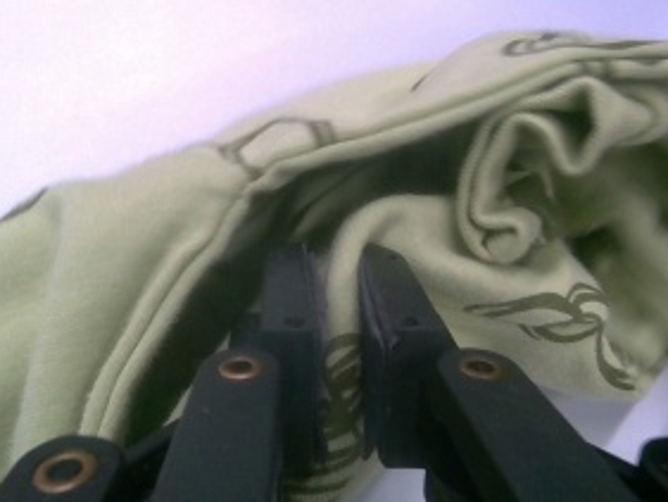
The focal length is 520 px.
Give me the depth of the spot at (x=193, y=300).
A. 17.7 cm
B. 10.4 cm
B
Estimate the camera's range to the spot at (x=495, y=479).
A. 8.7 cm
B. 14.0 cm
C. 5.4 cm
C
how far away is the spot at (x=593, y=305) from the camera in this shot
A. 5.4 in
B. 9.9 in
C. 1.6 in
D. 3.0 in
A
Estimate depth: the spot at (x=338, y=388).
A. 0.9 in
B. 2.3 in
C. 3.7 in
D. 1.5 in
C
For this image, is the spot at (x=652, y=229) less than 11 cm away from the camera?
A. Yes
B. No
B
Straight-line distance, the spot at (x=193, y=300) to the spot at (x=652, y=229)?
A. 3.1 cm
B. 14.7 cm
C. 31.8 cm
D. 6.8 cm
B
